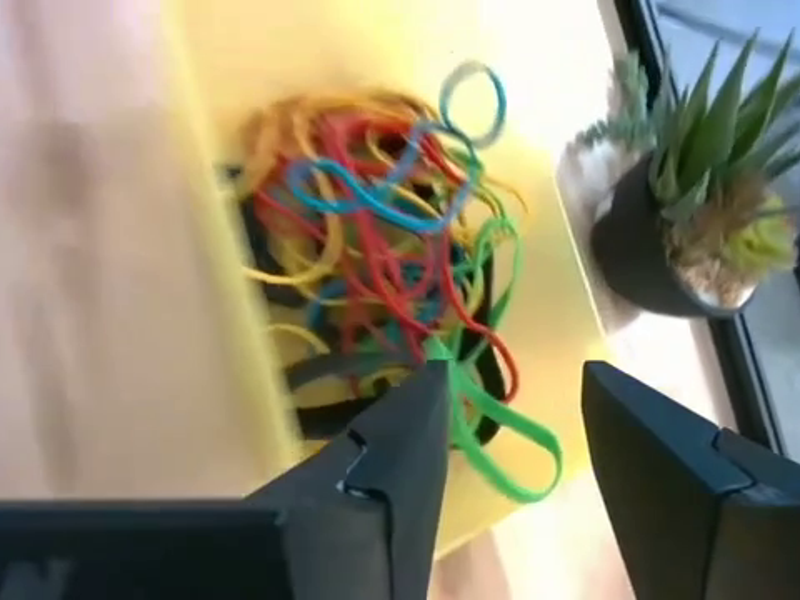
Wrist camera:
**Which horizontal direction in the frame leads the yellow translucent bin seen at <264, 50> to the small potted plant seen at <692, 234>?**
Right.

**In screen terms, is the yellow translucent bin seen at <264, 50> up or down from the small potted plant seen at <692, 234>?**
Up.

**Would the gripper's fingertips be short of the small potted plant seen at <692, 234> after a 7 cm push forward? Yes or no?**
Yes.

